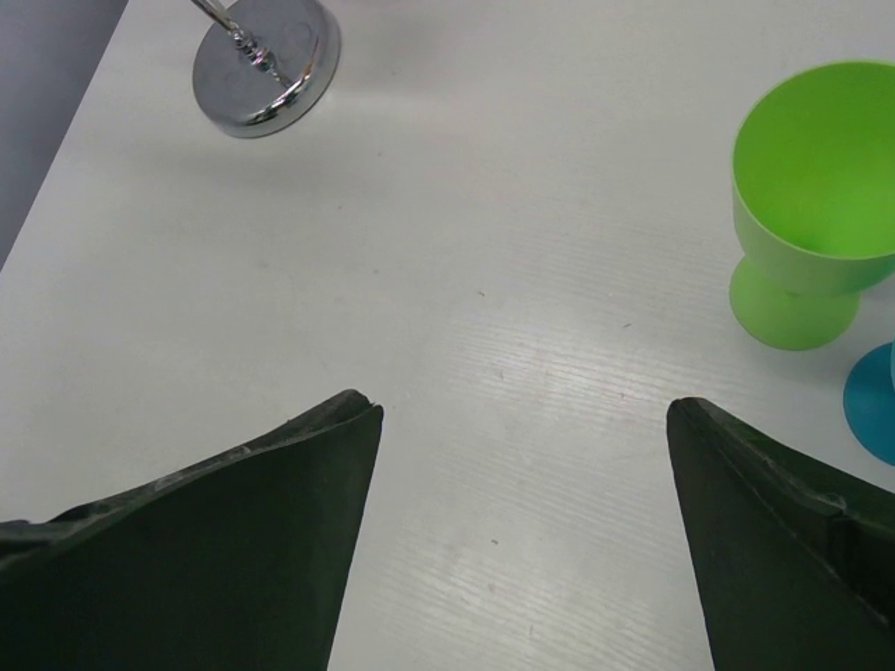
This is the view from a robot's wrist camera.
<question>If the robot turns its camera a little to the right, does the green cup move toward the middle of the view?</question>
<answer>yes</answer>
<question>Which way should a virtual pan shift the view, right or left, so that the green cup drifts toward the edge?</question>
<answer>left</answer>
